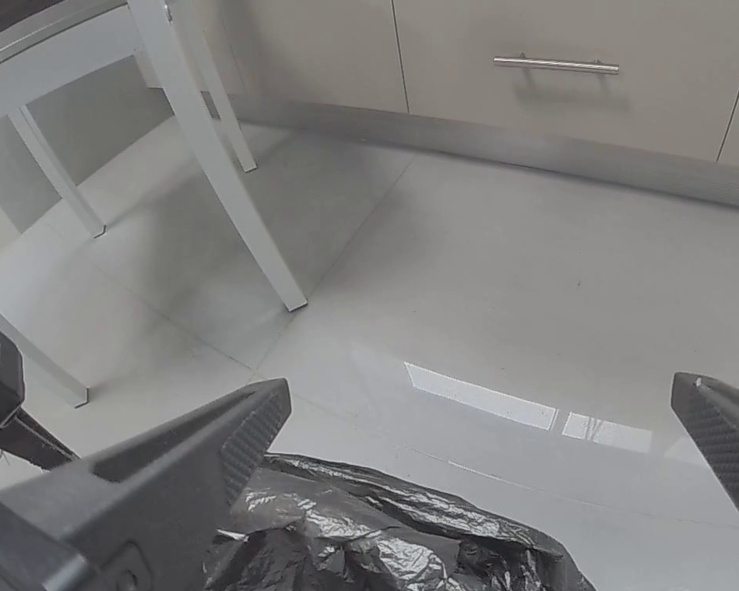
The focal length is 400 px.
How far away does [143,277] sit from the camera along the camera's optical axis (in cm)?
64.8

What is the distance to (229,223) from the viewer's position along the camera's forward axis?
27.05 inches

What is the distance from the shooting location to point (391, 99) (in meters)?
0.573

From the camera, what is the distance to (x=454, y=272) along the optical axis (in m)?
0.518

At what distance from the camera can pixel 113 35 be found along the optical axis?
25.2cm

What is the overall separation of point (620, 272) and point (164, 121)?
1.157 metres

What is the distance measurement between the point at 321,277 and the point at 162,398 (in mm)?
256

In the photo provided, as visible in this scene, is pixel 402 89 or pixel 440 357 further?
pixel 402 89

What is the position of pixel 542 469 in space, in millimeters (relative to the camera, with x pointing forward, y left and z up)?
(358, -152, -171)

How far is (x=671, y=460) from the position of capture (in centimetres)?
31.8

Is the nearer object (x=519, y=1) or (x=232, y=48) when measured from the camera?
(x=519, y=1)

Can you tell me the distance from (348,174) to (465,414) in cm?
46.1

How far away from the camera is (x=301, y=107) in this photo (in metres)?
0.783

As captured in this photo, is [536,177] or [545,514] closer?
[545,514]

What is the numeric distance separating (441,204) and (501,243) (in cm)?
12.3

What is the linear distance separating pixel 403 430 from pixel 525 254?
0.883ft

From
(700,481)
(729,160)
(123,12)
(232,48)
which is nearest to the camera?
(123,12)

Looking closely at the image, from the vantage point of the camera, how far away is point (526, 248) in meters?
0.510

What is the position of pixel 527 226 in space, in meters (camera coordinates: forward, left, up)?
(0.534, -0.221, 0.092)

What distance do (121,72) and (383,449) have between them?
1.043 meters

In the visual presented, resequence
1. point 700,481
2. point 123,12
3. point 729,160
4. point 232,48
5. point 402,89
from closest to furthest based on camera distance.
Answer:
point 123,12, point 700,481, point 729,160, point 402,89, point 232,48

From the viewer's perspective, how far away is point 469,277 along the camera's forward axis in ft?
1.666

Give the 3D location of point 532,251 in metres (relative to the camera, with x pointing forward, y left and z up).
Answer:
(0.505, -0.213, 0.052)
